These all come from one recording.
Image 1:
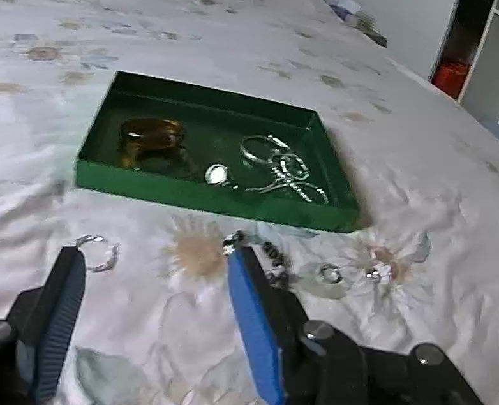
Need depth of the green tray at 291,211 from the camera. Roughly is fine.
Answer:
40 cm
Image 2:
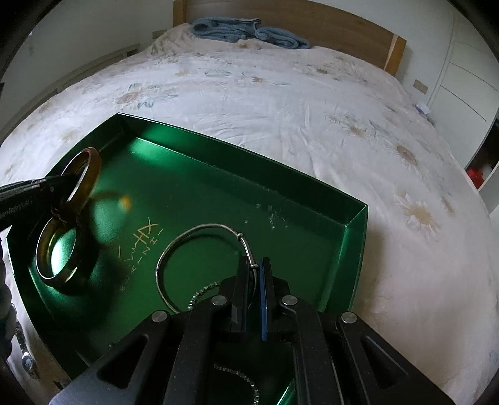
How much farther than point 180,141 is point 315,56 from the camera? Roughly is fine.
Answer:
58 cm
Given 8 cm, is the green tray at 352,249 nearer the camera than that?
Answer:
no
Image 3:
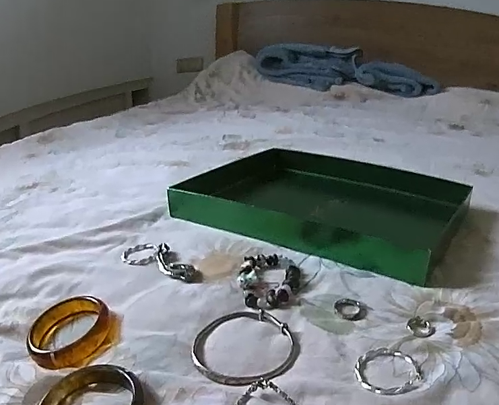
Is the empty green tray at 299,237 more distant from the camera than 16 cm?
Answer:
yes
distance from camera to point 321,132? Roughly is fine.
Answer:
94 cm
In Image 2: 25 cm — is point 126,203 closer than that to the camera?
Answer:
yes
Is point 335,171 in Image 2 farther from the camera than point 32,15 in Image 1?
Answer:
no
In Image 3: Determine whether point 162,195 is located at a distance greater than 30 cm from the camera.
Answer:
yes
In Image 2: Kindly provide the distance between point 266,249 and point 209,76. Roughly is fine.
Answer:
44 cm
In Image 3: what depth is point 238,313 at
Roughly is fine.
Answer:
30 cm
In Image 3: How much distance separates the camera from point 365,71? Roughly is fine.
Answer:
158 cm
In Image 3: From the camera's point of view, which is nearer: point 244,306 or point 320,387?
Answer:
point 320,387
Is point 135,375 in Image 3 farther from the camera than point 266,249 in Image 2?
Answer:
yes
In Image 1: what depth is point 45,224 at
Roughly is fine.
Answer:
31 cm
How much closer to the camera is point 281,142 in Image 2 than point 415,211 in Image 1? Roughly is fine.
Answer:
28 cm
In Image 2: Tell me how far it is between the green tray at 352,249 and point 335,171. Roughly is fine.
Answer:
10 cm
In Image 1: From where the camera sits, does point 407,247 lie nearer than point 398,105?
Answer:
yes
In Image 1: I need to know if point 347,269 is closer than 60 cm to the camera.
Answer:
yes
